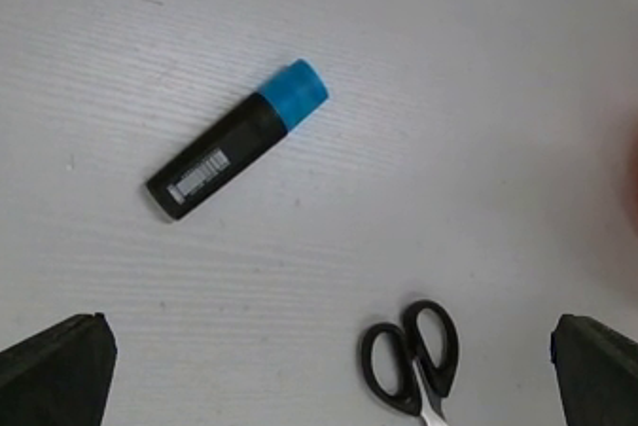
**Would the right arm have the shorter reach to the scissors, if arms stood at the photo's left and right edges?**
Yes

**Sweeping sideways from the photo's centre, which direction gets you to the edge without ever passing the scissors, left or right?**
Left

